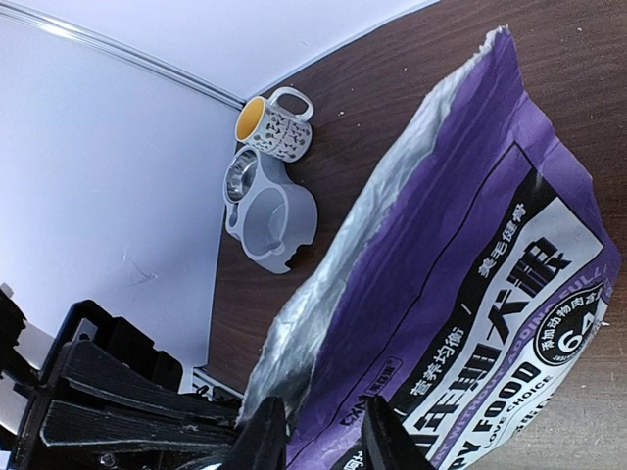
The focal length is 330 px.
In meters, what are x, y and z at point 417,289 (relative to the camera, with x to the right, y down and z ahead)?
(0.032, 0.018, 0.102)

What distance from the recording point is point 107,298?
0.608 metres

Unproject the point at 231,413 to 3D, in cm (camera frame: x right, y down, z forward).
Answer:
(-2.7, 5.7, 9.2)

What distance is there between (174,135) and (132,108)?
132 millimetres

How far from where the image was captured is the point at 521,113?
0.309 ft

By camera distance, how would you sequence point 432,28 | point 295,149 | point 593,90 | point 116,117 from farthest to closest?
point 116,117 > point 295,149 > point 432,28 > point 593,90

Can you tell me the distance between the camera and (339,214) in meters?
0.515

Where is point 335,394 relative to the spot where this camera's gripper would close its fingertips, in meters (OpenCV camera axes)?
(0.004, -0.005, 0.002)

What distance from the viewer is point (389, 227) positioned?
0.085m

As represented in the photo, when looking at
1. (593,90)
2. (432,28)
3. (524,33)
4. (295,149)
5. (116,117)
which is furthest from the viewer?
(116,117)

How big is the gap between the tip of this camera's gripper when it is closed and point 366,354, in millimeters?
22

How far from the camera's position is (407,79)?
1.551 ft

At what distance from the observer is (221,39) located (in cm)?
64.6

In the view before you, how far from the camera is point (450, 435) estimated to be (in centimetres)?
14.0

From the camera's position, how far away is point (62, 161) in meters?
0.555

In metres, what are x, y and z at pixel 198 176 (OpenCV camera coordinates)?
(-0.304, -0.142, 0.799)

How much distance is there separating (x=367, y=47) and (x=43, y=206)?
2.371 feet

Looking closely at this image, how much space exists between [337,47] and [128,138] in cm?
51.4

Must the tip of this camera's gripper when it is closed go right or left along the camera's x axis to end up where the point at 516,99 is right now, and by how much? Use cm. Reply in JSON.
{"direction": "right", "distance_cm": 6.4}

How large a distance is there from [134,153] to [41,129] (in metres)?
0.236

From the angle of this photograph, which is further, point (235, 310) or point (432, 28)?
point (235, 310)

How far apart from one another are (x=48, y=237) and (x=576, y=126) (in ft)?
2.909

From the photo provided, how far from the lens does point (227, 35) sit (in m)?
0.635

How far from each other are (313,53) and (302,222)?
0.411 meters

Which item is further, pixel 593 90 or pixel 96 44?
pixel 96 44

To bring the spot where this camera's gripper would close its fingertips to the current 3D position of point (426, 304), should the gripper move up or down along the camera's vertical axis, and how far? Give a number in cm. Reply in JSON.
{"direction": "up", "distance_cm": 3.1}

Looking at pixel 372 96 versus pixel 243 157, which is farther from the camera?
pixel 243 157
